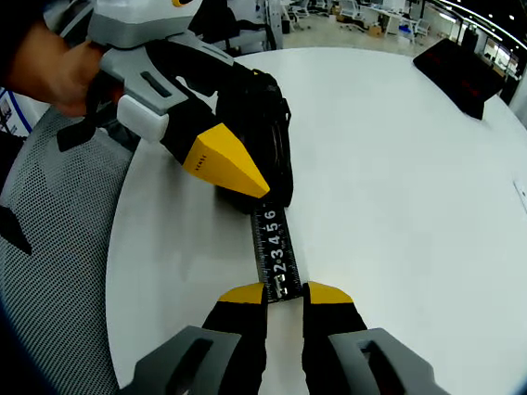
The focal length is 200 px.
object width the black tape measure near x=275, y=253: 24 mm
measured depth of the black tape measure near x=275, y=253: 125 mm
